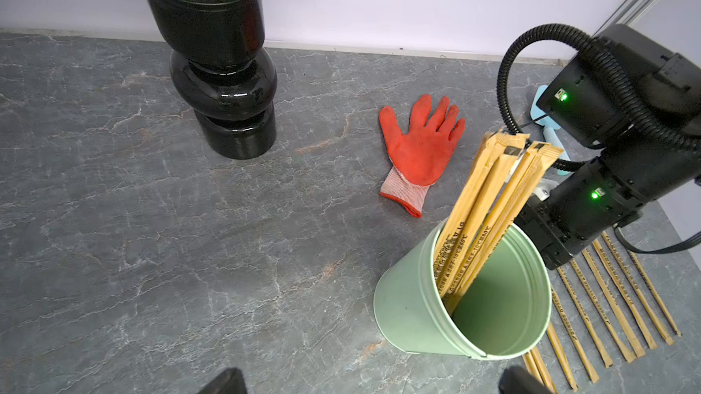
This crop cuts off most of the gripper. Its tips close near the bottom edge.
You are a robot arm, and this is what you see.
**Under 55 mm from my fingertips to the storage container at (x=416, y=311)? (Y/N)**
N.

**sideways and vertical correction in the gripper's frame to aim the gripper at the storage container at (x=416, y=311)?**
39 mm right, 60 mm down.

